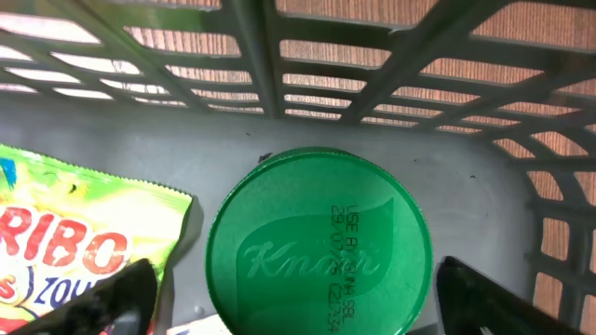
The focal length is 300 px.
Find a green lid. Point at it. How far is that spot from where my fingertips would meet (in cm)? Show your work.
Where the fingertips would meet: pixel (296, 274), depth ≈ 9.5 cm
Green lid: pixel (319, 250), depth ≈ 8.6 cm
Ahead = object depth - fingertip depth = 8.6 - 9.5 = -0.9 cm
Right of the fingertips ≈ 0.7 cm
Down from the fingertips ≈ -1.0 cm
Total distance = √(ahead² + right² + down²) = √((-0.9)² + 0.7² + (-1.0)²) = 1.5 cm
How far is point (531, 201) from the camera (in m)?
0.155
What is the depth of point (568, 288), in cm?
13.8
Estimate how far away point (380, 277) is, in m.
0.086
